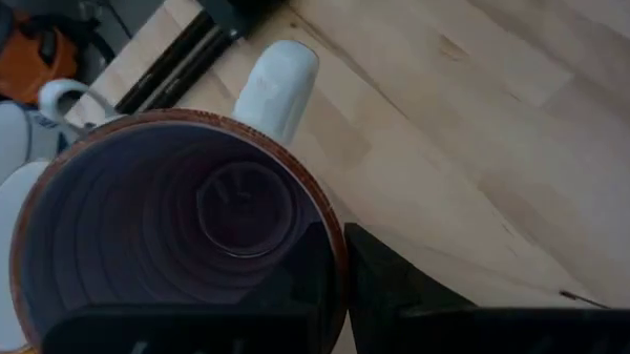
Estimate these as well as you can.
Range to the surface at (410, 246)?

34.0 centimetres

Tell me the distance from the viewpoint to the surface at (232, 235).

15.0 centimetres

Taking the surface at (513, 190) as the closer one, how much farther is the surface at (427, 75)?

5.8 centimetres

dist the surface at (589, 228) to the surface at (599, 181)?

4.2 centimetres

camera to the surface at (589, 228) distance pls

29.0 centimetres

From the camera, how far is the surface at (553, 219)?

30.1 centimetres

